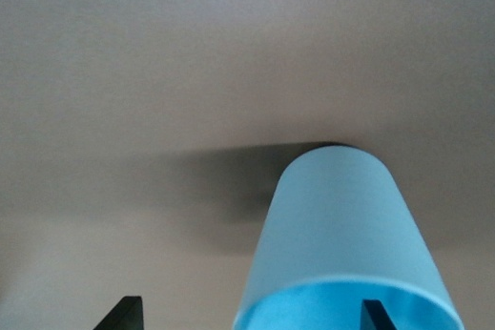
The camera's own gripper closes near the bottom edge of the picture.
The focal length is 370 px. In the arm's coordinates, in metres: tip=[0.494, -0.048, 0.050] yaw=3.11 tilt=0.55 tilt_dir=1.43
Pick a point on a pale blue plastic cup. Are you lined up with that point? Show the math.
Pale blue plastic cup: at (341, 242)
Going straight down, the gripper lands at: (263, 228)
Offset right in the image ≈ 0.032 m
Offset up in the image ≈ 0.063 m, ignoring height (the point only appears below the landing spot because of the viewpoint)
Image right, in the arm's axes = (cos(yaw), sin(yaw)) = (cos(3.11), sin(3.11)) = (-1.000, 0.032)
Image up, in the arm's axes = (-sin(yaw), cos(yaw)) = (-0.032, -1.000)
Move = offset right × image right + offset up × image up = 0.032 × (-1.000, 0.032) + 0.063 × (-0.032, -1.000) = (-0.034, -0.062) m
Target = tip + move = (0.494, -0.048) + (-0.034, -0.062) = (0.460, -0.110) m
Length of the move = √((-0.034)² + (-0.062)²) = 0.071 m
Lined up (within 0.02 m)? 0.071 ≥ 0.02, so no
